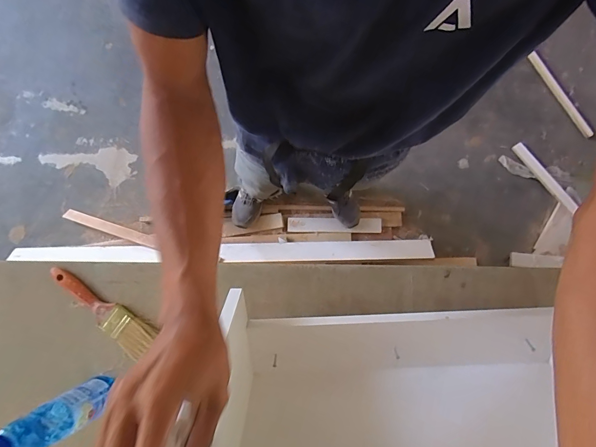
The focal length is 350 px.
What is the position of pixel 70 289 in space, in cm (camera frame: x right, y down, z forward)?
(-39.0, 11.3, 62.1)

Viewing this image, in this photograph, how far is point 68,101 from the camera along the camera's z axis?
1483mm

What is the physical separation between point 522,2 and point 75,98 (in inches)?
66.11

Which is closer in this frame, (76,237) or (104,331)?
(104,331)

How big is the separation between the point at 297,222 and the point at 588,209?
1156mm

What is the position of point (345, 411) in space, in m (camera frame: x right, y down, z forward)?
(0.081, 0.312, 0.572)

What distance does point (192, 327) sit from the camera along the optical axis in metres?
0.312

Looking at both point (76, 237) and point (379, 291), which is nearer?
point (379, 291)

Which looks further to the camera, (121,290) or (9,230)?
(9,230)

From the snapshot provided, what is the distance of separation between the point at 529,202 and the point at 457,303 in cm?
97.8

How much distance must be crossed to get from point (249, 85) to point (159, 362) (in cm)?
29.9

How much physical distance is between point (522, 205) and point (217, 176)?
1.330 metres

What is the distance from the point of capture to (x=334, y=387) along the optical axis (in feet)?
1.989

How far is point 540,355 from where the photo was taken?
0.498 metres

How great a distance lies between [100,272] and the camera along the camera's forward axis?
0.624 metres

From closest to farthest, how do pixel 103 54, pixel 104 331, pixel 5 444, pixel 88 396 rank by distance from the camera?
pixel 5 444
pixel 88 396
pixel 104 331
pixel 103 54

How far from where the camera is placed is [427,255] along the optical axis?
50.92 inches

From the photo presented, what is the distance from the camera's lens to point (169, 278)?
342 mm

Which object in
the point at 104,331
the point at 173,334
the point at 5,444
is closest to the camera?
the point at 173,334

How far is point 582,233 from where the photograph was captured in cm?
22.3

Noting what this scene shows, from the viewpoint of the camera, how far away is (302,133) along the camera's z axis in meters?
0.473

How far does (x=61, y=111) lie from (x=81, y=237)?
0.537 metres

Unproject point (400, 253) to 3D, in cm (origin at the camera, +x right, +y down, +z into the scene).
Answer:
(40.2, 11.4, 131.8)
